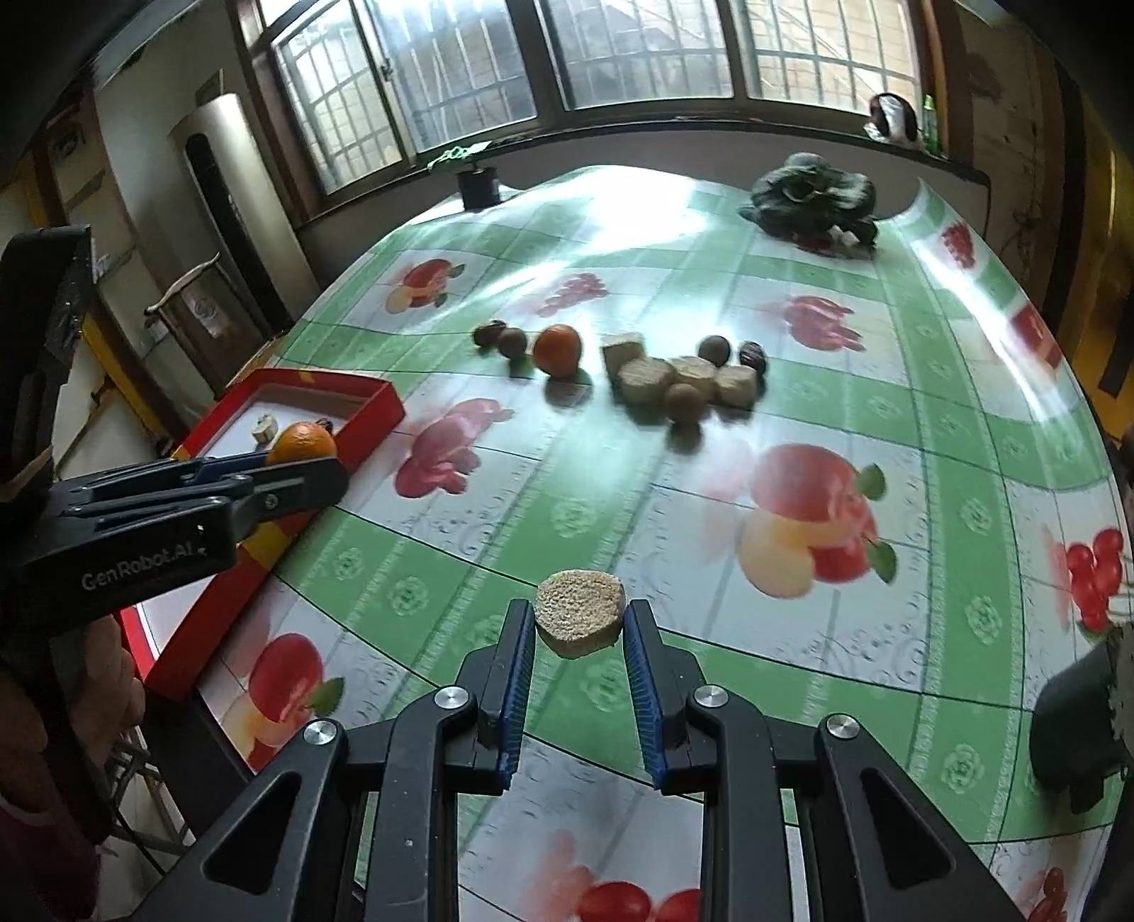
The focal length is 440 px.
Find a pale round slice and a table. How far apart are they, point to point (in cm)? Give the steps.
Pale round slice: pixel (580, 611), depth: about 12.2 cm
Table: pixel (816, 710), depth: about 13.1 cm
Offset across the image: about 9.9 cm
Depth offset = 13.1 - 12.2 = 0.9 cm
Total distance = sqrt(offset across the image^2 + depth offset^2) = sqrt(9.9^2 + 0.9^2) = 9.9 cm
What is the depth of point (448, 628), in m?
0.185
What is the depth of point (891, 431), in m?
0.200
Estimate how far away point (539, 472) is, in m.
0.234
